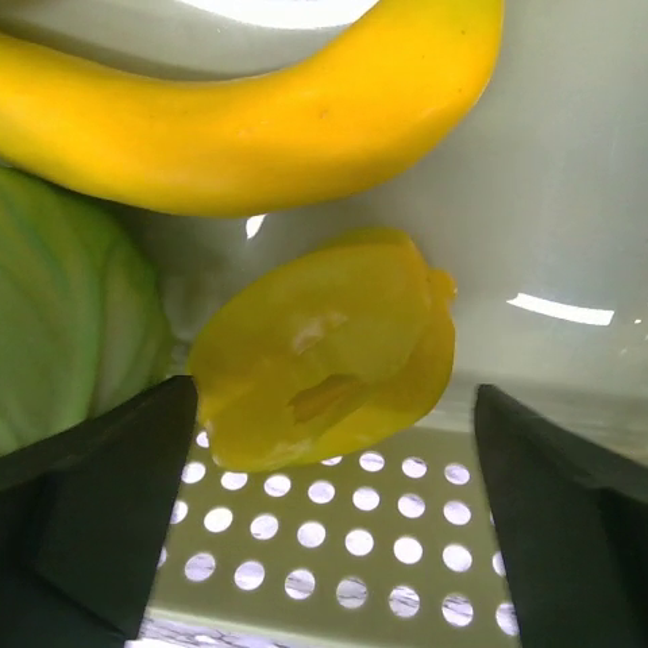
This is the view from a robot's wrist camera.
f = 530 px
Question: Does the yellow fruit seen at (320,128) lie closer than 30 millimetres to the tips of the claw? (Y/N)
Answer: N.

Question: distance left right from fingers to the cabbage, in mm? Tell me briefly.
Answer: 66 millimetres left, approximately.

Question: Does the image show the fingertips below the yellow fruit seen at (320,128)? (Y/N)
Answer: Y.

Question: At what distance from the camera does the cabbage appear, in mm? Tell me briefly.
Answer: Its depth is about 122 millimetres.

